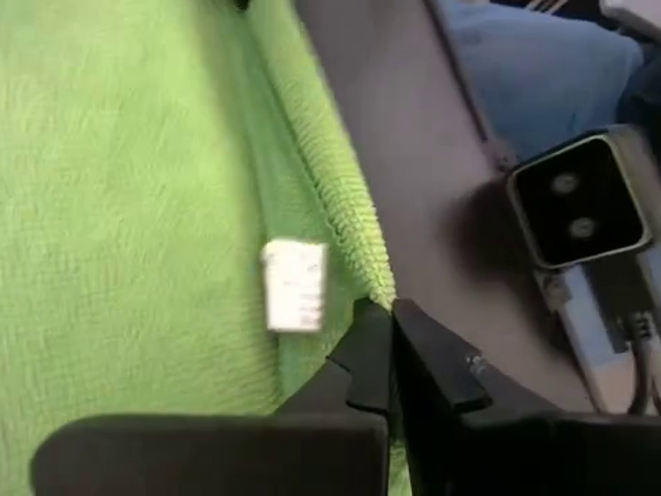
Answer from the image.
Q: Is distance camera to pixel x=35, y=243 smaller than 6 cm? Return a boolean.
A: false
Q: Identify the one closer to the camera: pixel x=459, y=280 or pixel x=205, y=152.
A: Pretty sure it's pixel x=205, y=152.
Q: Compute the depth of pixel x=42, y=112 in camera coordinates.
A: 11.1 cm from the camera.
Q: Is pixel x=164, y=279 farther from the camera than pixel x=433, y=254, or is it the other way around?
A: It's pixel x=433, y=254.
Q: depth from camera for pixel x=103, y=168
A: Looks like 11.5 cm.
Q: How far would I have to move to get from pixel x=205, y=152 to pixel x=42, y=112 in a straight line?
A: Looks like 3.9 cm.
Q: Compute the norm of the vector from pixel x=103, y=168 to pixel x=459, y=280.
A: Estimated: 11.3 cm.
